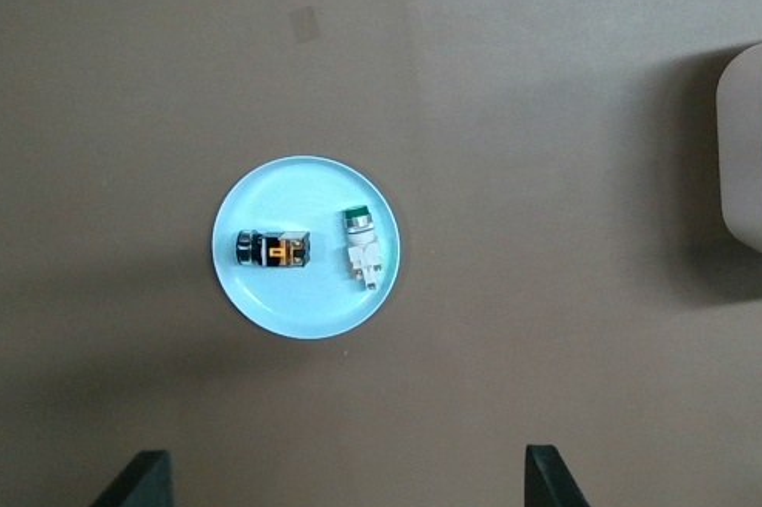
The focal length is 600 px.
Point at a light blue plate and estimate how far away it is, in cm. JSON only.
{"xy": [295, 193], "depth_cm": 59.1}
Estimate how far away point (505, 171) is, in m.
0.59
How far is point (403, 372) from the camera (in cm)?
63.1
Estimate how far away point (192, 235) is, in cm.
60.0
